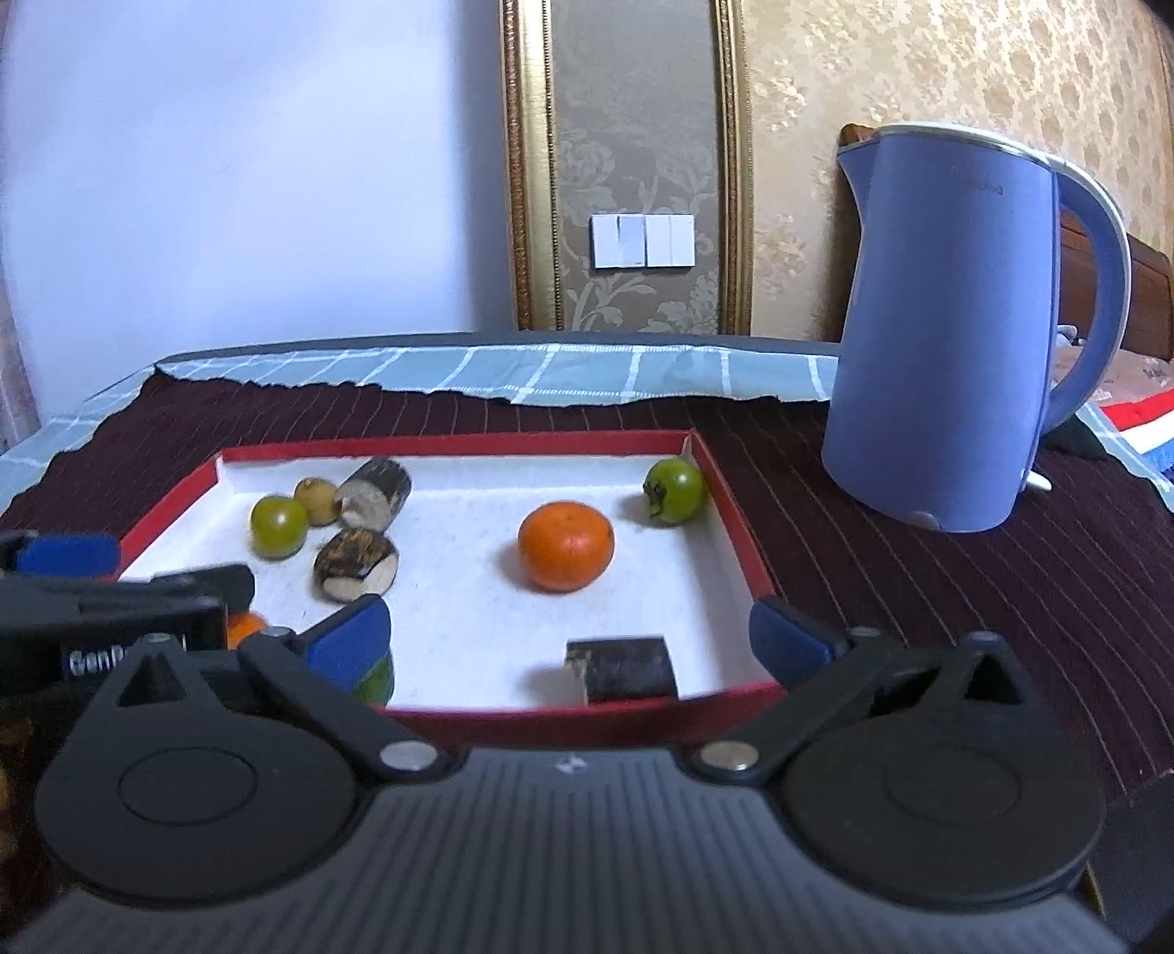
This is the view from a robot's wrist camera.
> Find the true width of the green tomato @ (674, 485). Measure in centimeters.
Looks like 3.1 cm.
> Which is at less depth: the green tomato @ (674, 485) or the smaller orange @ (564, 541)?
The smaller orange, it seems.
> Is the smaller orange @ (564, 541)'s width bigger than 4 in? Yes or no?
no
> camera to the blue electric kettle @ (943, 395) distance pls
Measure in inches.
About 9.6 in.
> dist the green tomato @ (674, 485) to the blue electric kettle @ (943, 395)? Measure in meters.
Straight line: 0.158 m.
